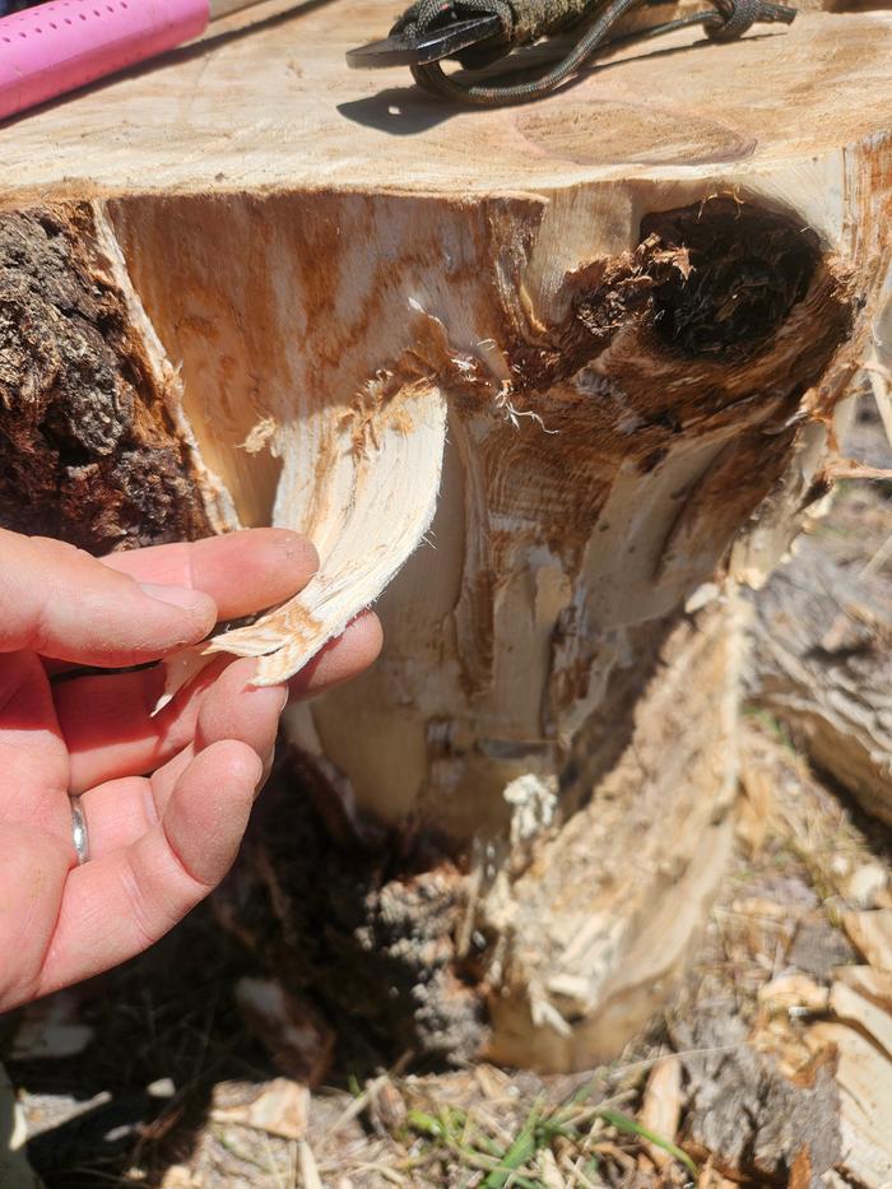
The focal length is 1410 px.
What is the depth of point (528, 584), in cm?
61.4
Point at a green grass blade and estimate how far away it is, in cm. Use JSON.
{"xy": [647, 1136], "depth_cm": 71.6}
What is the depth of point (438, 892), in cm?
70.8
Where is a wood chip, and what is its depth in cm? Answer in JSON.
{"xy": [663, 1106], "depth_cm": 74.1}
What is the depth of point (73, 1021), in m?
0.805
